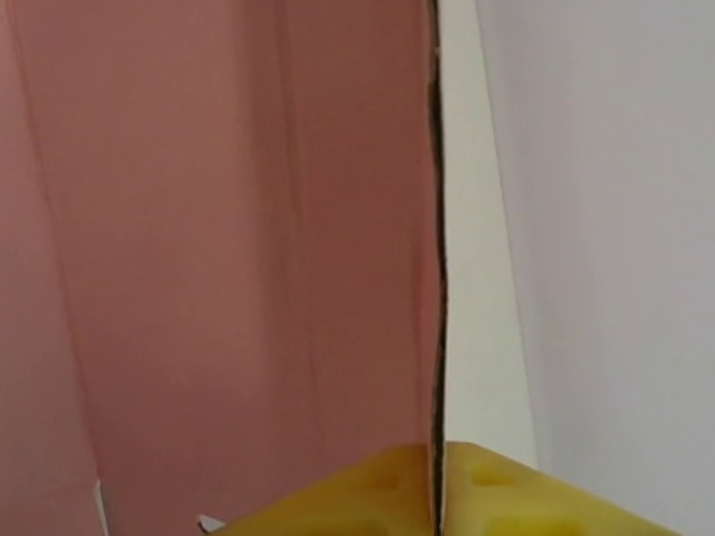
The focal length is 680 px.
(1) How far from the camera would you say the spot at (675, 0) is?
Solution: About 42.6cm
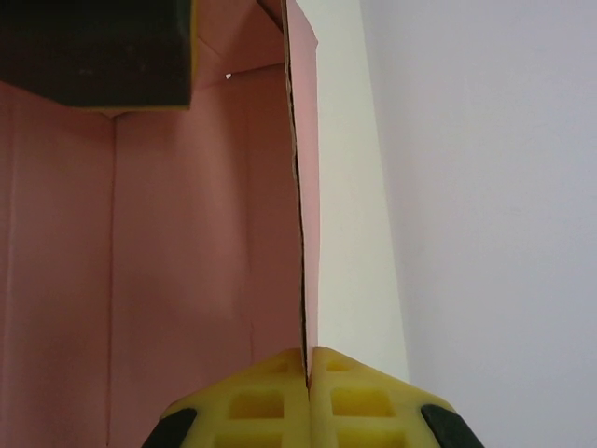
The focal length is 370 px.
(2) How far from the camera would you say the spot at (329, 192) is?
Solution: About 34.2cm
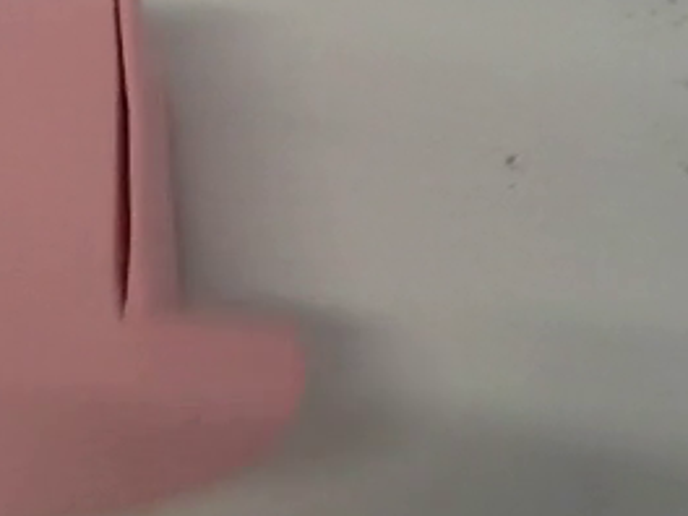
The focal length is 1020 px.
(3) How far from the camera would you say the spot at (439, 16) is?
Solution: About 28.6cm
